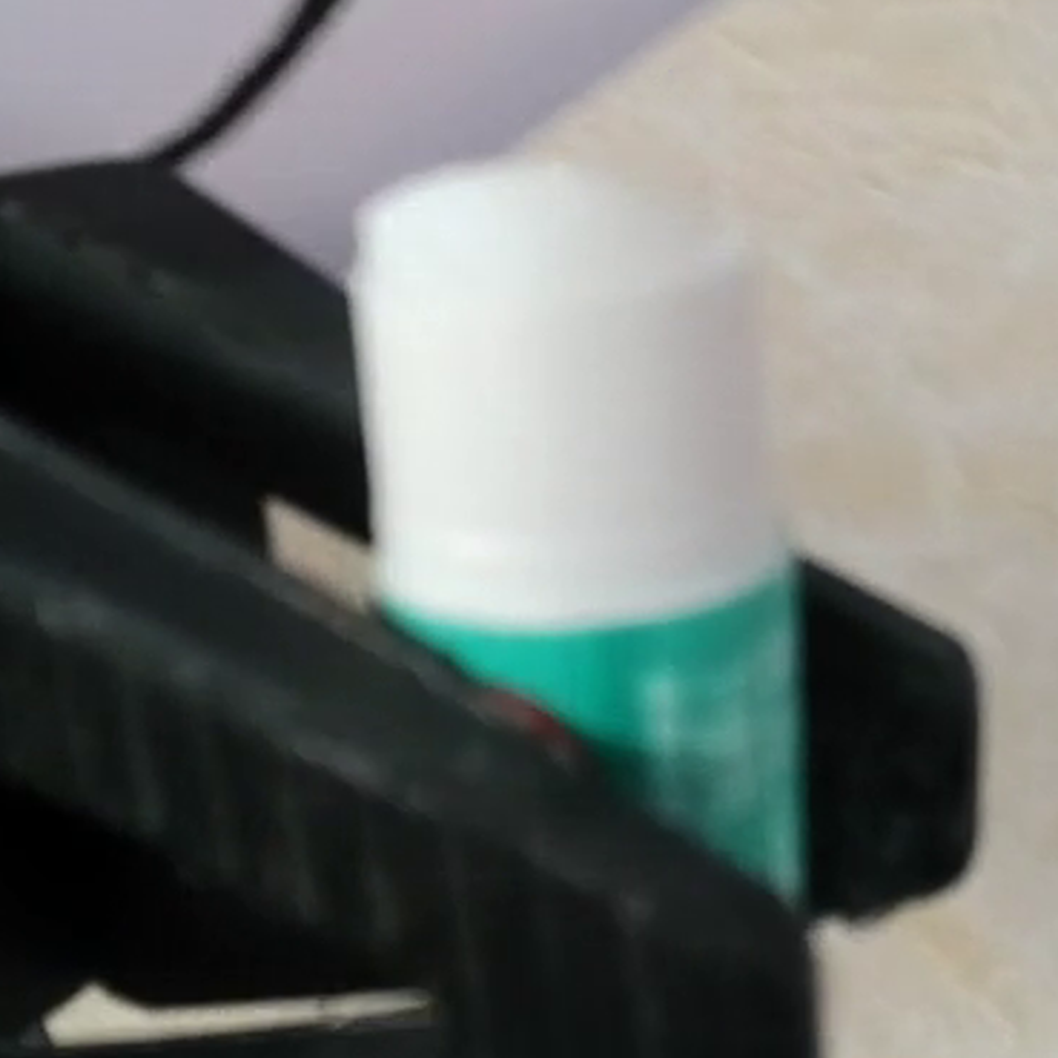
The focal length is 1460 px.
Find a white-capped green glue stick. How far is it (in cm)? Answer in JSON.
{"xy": [580, 540], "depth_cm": 6.1}
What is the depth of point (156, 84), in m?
0.66
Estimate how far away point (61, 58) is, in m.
0.63
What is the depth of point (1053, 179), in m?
0.56
